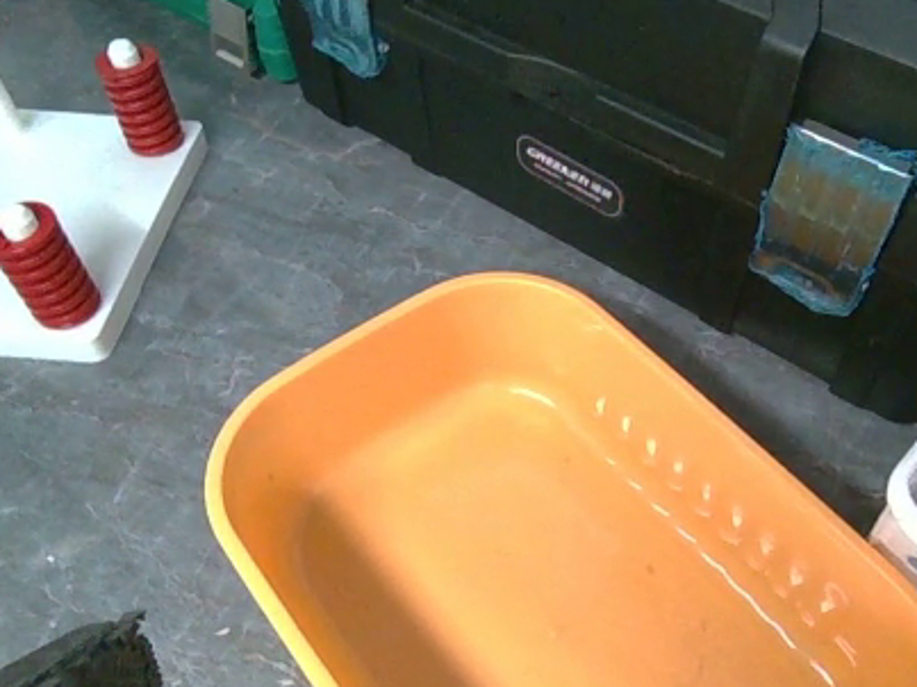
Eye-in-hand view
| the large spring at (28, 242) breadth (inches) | 1 |
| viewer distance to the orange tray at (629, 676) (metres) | 0.32 |
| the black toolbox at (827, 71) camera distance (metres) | 0.30 |
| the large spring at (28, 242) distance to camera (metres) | 0.36 |
